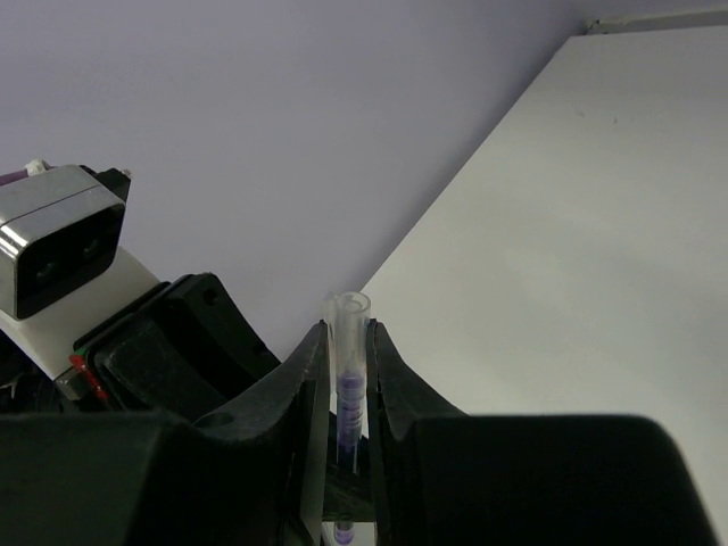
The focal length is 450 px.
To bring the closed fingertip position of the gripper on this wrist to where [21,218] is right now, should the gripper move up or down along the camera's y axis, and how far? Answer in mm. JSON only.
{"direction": "up", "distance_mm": 37}

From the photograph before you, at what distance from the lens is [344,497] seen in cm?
17.4

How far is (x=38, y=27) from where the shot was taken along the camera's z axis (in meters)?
0.441

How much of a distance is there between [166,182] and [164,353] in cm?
44.5

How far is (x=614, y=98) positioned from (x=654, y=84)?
1.63 inches

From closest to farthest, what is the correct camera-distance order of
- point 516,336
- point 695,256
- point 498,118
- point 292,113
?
point 695,256
point 516,336
point 292,113
point 498,118

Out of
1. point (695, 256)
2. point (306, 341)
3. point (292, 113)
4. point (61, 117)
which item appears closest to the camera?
point (306, 341)

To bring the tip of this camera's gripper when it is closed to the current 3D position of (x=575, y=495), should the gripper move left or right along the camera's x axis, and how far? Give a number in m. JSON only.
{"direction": "right", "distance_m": 0.019}

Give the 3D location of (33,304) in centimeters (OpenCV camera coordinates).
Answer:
(-11.8, 1.0, 15.8)

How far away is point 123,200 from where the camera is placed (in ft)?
0.517

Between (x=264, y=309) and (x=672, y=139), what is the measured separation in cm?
54.7

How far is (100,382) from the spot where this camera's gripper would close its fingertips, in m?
0.094

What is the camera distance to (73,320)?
170 mm

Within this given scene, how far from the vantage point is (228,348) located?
0.180 metres

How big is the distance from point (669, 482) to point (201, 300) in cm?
17.5

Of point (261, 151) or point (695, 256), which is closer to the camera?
point (695, 256)

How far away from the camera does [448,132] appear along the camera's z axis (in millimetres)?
664

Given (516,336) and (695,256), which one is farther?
(516,336)

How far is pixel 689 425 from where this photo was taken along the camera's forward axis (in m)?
0.313

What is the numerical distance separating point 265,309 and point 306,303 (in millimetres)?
63

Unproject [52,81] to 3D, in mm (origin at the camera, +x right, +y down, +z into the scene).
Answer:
(-327, -203, 463)

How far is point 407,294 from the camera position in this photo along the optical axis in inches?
23.50

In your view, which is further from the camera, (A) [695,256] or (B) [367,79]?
(B) [367,79]

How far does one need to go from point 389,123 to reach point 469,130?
133 mm

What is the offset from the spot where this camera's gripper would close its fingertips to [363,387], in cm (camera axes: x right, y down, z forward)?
(0.4, 2.0, 0.9)

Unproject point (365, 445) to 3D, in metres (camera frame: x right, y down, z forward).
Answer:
(0.000, 0.069, 0.182)

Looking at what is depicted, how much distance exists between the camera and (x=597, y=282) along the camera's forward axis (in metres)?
0.419
